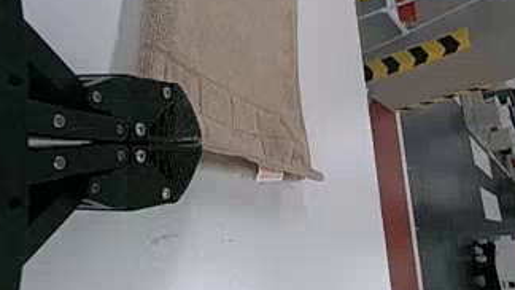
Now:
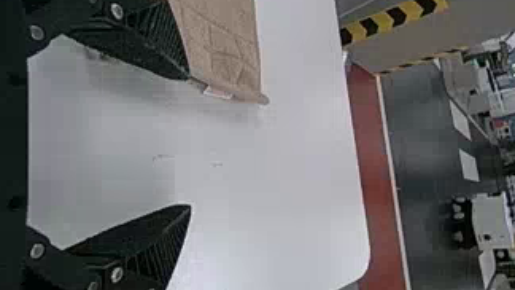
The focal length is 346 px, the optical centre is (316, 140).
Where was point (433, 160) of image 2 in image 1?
[453, 198]
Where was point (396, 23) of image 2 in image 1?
[418, 61]
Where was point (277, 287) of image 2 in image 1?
out of view
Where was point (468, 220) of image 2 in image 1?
[491, 265]
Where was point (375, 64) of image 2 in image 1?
[396, 101]
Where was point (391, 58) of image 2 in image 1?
[413, 96]
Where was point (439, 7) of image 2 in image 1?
[462, 46]
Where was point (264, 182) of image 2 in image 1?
[283, 252]
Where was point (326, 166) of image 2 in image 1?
[349, 227]
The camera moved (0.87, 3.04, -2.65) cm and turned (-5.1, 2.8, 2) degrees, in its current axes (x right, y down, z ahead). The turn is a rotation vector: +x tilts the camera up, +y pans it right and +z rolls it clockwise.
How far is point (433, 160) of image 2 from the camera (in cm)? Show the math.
In image 1: (453, 198)
Lens distortion: small
Without the rotation = (453, 198) rotated by (5.1, -2.8, -2) degrees = (434, 162)
Parallax in y = 162 - 160 = 2 px, too small to triangulate
Depth ≈ 444.5 cm
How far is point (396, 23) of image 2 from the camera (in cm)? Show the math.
In image 1: (418, 61)
Lens distortion: small
Without the rotation = (418, 61) rotated by (5.1, -2.8, -2) degrees = (399, 26)
Parallax in x = 399 - 396 = 3 px, too small to triangulate
Depth ≈ 219.6 cm
